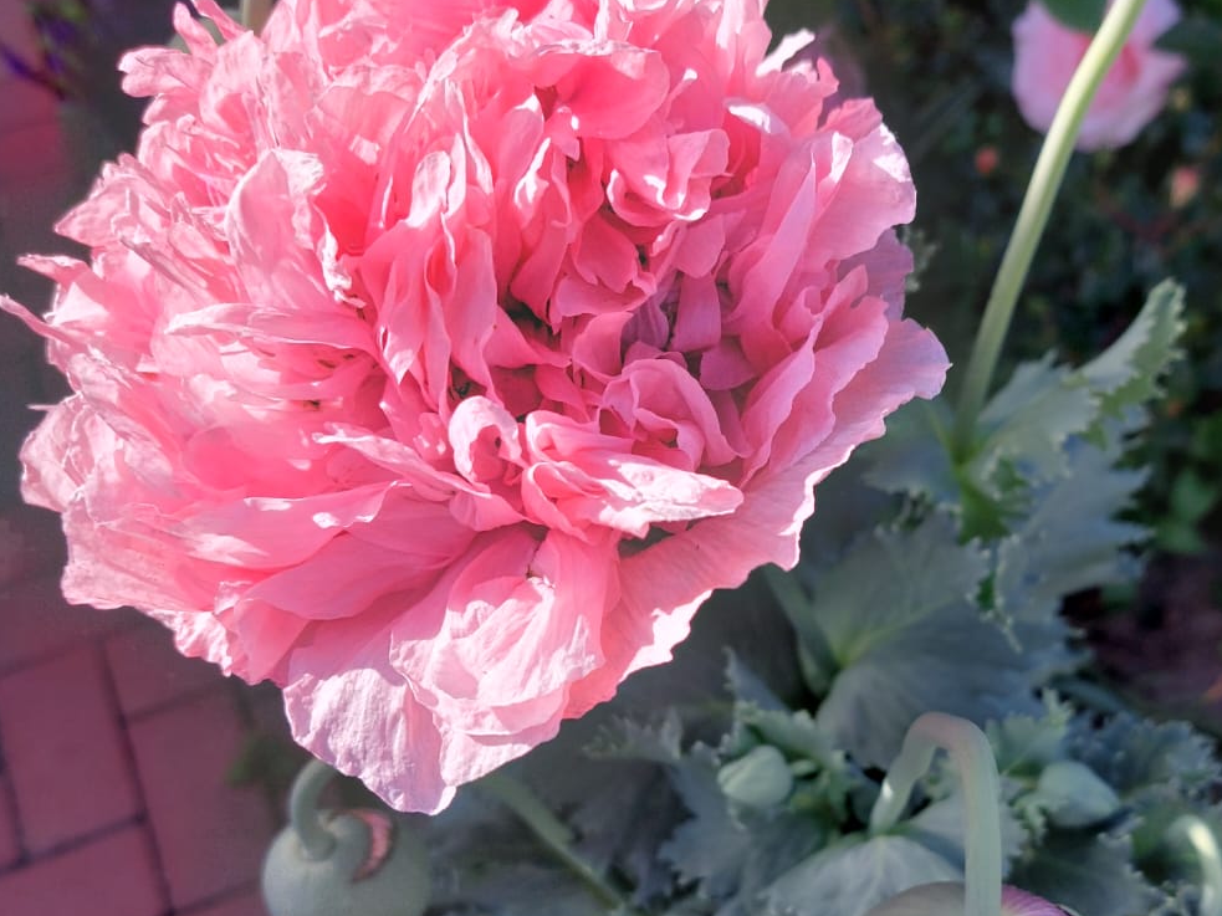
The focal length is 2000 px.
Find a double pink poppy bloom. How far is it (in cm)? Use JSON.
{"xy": [471, 327], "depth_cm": 22.5}
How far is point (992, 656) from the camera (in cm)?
32.7
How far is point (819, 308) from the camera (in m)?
0.233
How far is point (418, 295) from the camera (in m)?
0.223
